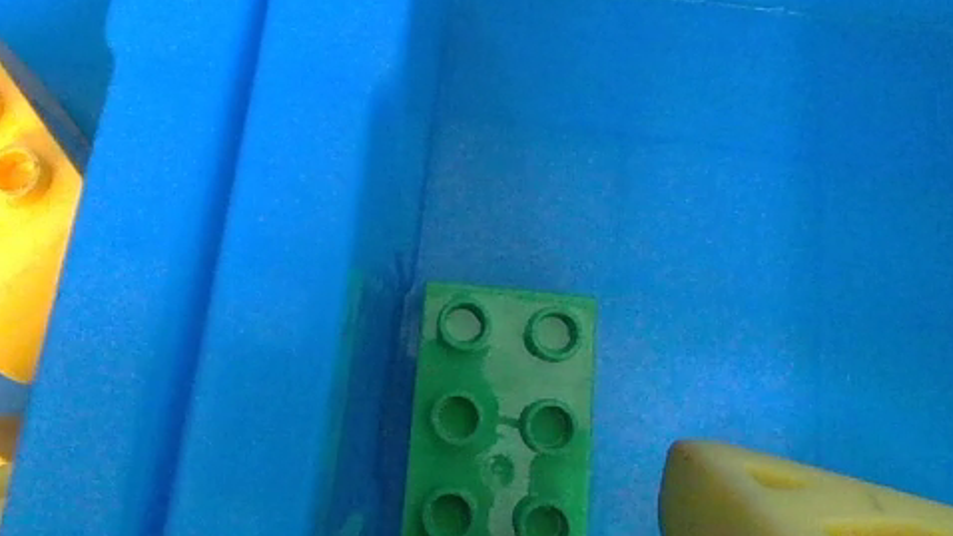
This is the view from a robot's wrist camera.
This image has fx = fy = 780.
> how should the end effector move to reach the flat green six-stud brick at (509, 439), relative to itself
I need it in millimeters. Return JSON. Use signs: + is right and down and forward.
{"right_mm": 15, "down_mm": -2, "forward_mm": 6}
